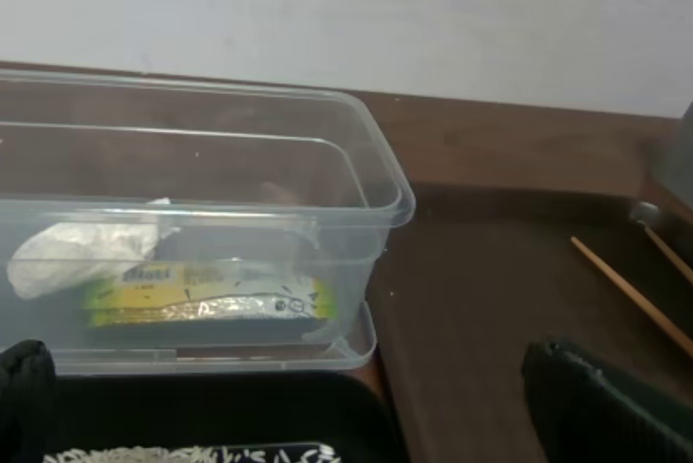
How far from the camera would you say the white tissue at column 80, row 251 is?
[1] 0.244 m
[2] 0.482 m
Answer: 1
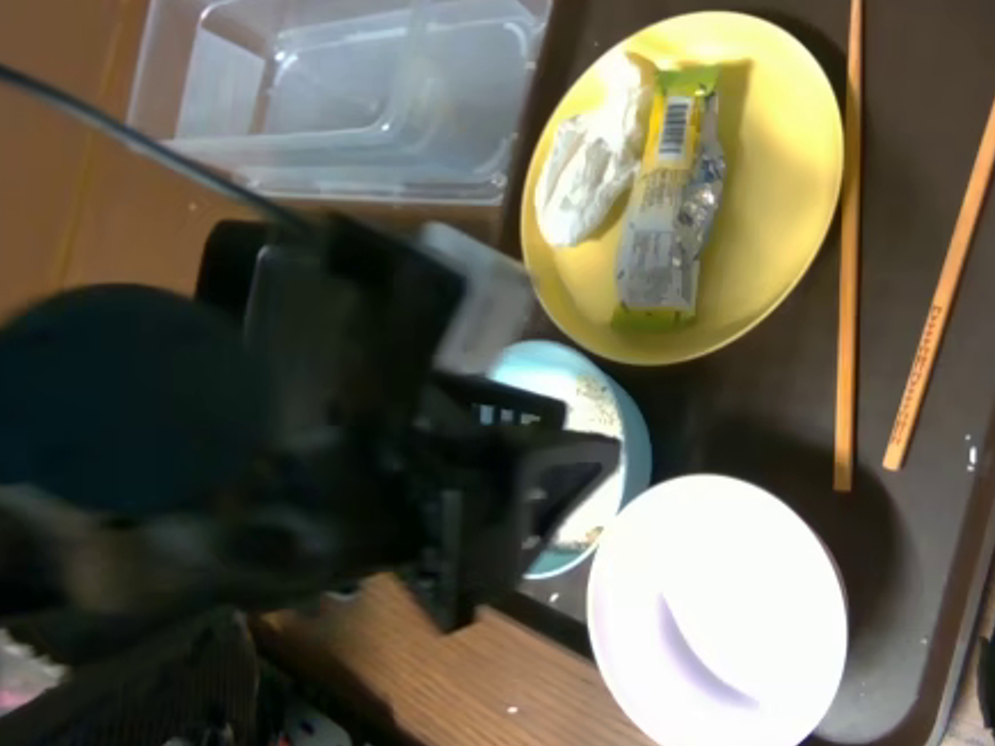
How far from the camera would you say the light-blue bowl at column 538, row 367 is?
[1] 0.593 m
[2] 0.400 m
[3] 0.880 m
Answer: 2
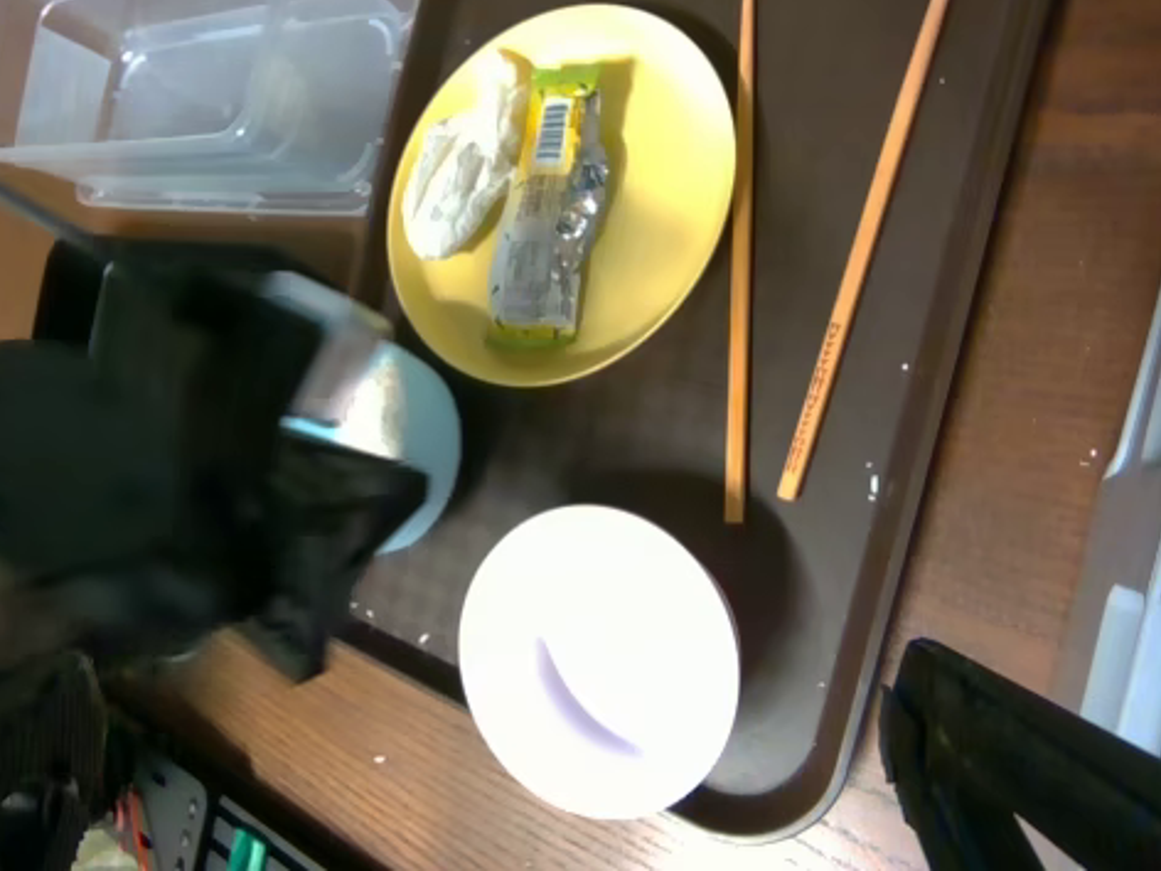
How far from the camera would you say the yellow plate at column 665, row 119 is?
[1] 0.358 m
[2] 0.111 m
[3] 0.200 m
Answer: 1
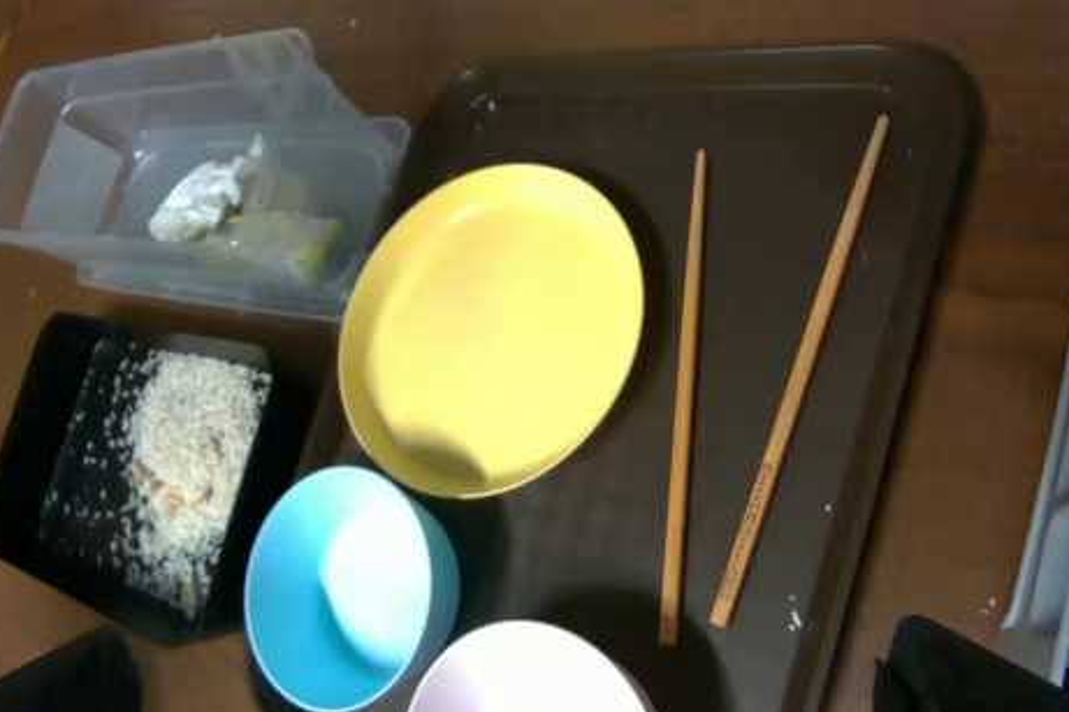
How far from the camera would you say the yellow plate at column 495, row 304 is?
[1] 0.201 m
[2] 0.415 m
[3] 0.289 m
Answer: 2
